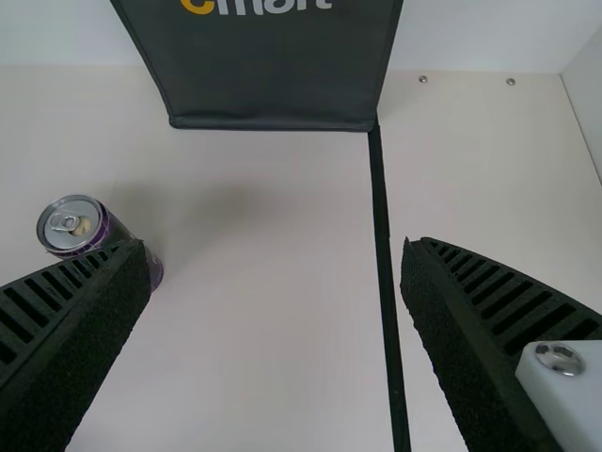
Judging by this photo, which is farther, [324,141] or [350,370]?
[324,141]

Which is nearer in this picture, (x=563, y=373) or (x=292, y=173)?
(x=563, y=373)

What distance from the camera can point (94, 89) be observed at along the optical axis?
0.56 m

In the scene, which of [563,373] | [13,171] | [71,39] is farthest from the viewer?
[71,39]

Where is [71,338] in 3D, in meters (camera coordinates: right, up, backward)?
(-0.047, -0.023, -0.075)

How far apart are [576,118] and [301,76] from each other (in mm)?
427

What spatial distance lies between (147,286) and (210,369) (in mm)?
323

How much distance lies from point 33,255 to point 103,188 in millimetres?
117

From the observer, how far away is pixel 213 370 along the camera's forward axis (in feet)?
1.32

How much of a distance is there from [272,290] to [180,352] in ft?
0.40

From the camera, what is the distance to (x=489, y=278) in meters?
0.09

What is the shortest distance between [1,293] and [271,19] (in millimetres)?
390

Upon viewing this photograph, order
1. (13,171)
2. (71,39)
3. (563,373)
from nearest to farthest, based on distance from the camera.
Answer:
(563,373) < (13,171) < (71,39)

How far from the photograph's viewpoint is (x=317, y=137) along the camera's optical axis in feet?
1.75

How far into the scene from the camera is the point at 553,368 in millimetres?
62

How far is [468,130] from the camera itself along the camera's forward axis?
54.2 centimetres

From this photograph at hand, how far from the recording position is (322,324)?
425 mm

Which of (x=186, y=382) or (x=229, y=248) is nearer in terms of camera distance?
(x=186, y=382)

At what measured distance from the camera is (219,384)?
396mm

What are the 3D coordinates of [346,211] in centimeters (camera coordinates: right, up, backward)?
(5.9, 1.8, -48.5)

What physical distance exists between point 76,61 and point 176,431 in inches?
22.11

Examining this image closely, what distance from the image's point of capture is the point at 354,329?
42.3 cm

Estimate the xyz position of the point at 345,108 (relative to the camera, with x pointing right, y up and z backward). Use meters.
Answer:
(0.060, 0.161, -0.508)
